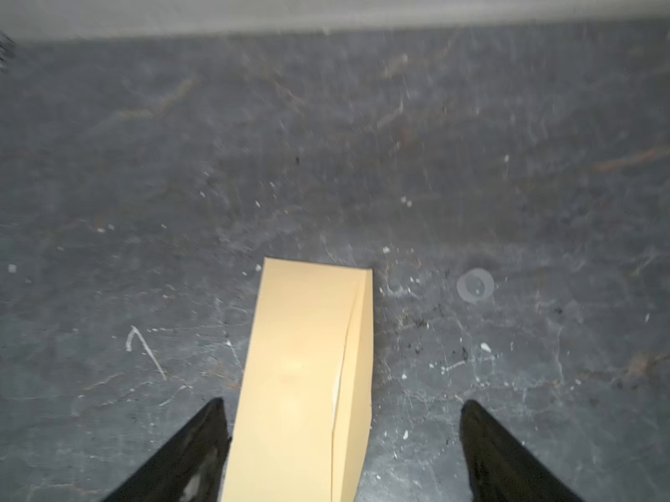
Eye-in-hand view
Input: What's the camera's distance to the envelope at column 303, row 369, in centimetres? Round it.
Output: 27
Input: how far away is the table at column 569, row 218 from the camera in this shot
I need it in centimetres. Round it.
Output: 26
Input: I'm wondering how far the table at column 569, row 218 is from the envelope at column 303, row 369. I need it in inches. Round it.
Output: 11
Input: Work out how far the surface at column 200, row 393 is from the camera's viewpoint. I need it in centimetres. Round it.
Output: 29
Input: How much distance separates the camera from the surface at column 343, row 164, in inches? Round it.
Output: 12
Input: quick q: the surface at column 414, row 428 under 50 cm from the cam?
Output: Yes.
